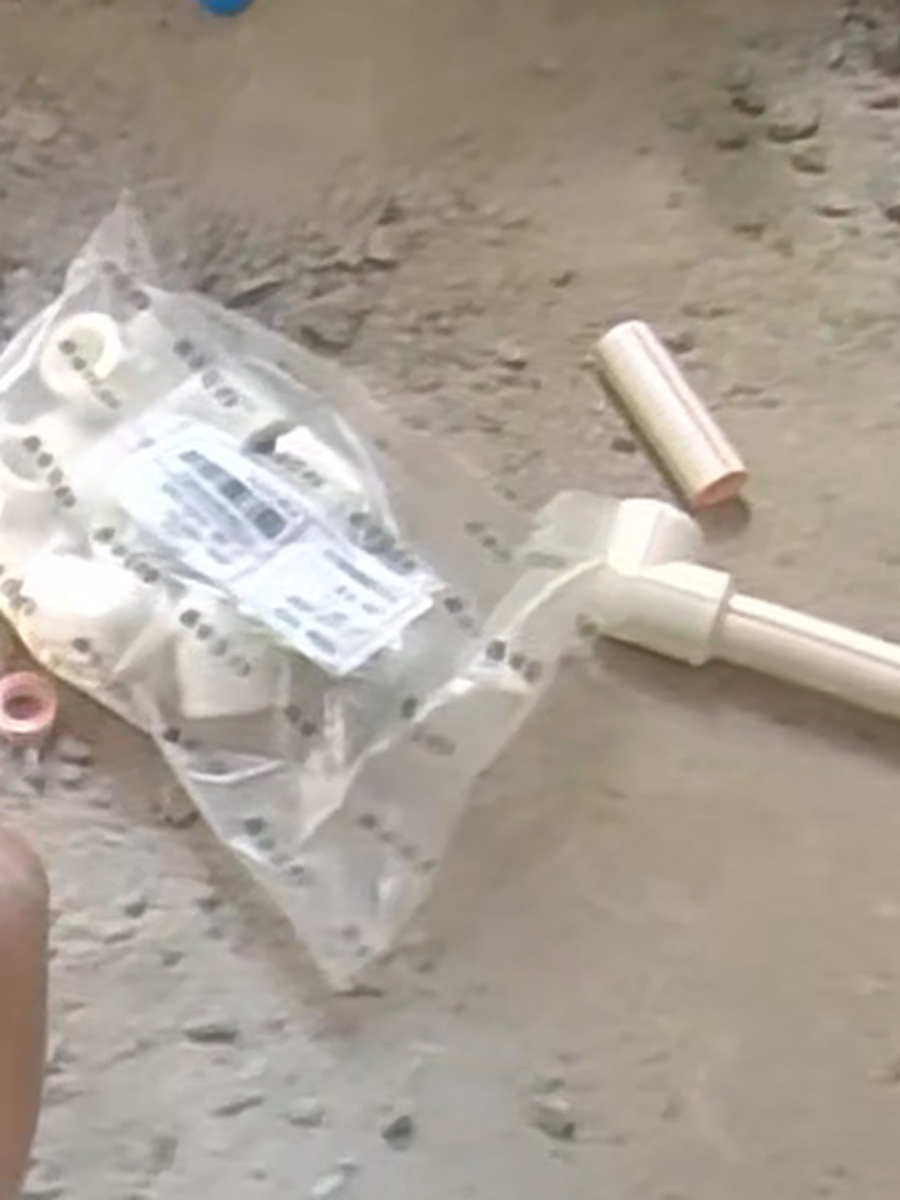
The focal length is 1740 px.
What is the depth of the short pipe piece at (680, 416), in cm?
57.8
